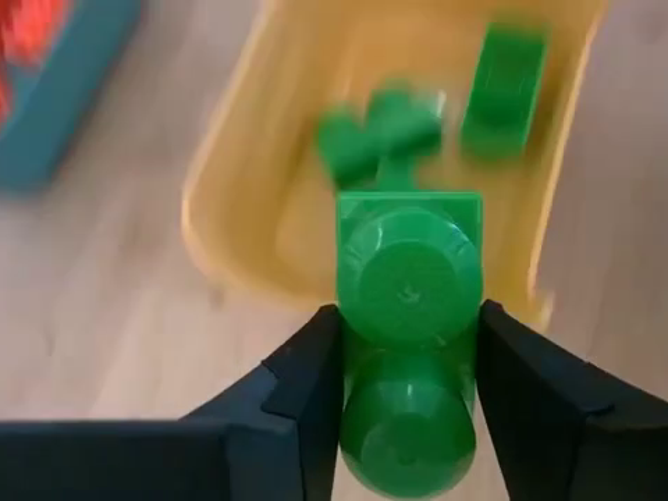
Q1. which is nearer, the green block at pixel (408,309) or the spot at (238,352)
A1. green block at pixel (408,309)

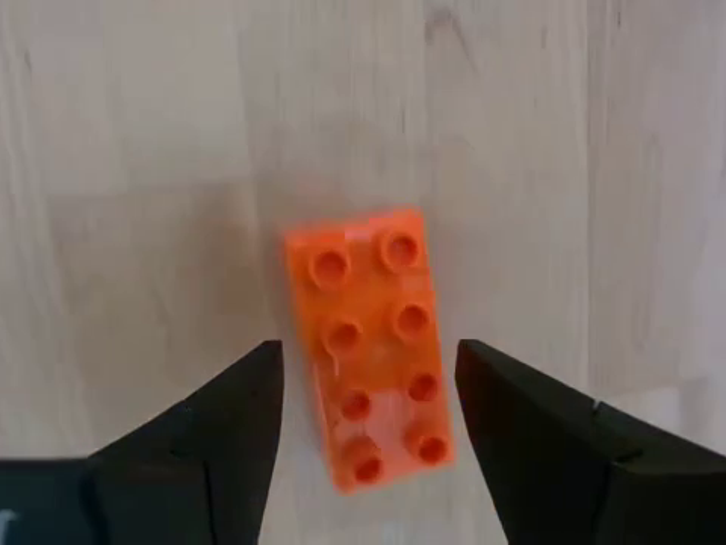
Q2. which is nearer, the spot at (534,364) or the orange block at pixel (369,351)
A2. orange block at pixel (369,351)

